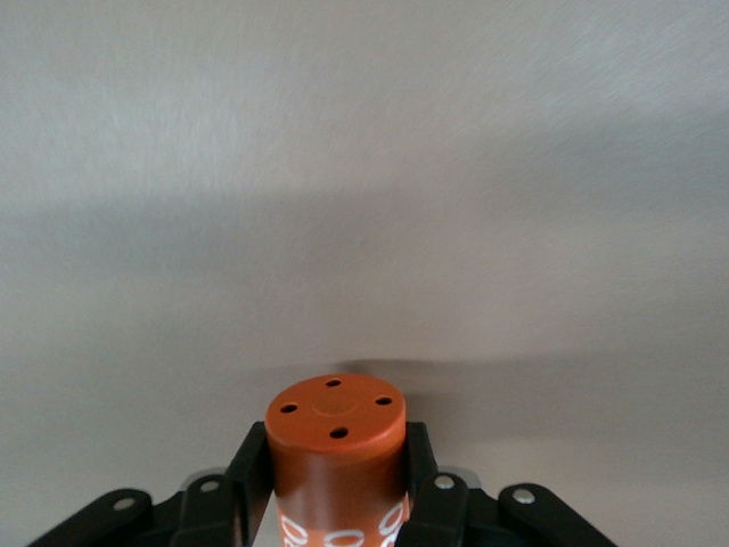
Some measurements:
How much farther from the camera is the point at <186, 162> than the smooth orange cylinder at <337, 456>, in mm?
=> 38
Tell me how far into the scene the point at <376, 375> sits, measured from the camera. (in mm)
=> 173
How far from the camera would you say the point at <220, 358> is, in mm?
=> 178
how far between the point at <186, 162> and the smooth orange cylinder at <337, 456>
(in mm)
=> 113
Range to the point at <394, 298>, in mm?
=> 163
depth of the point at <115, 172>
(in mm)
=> 161
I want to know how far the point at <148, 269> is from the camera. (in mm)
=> 171
